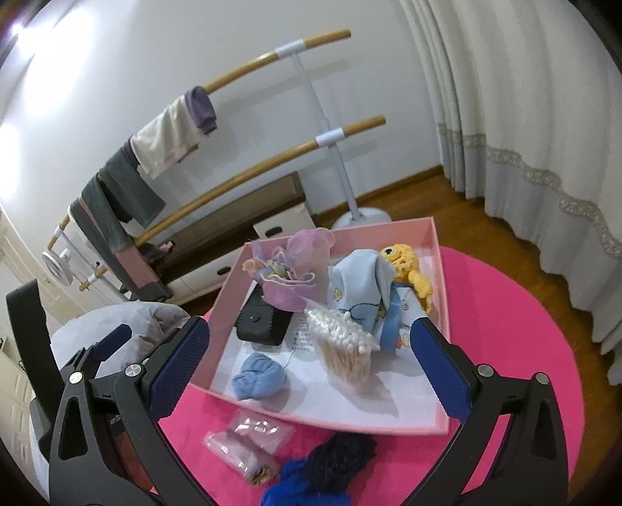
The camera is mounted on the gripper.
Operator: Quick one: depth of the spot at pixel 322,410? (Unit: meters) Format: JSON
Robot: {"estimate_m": 0.20}
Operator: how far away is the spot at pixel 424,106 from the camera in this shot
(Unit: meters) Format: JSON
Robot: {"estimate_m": 1.21}
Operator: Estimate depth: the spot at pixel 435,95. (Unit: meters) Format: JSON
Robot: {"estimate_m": 1.01}
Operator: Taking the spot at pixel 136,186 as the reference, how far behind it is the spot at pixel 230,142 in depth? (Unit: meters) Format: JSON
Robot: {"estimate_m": 0.24}
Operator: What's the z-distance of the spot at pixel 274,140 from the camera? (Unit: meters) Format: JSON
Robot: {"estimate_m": 1.26}
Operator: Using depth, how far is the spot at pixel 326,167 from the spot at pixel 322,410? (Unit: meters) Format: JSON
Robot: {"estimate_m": 1.41}
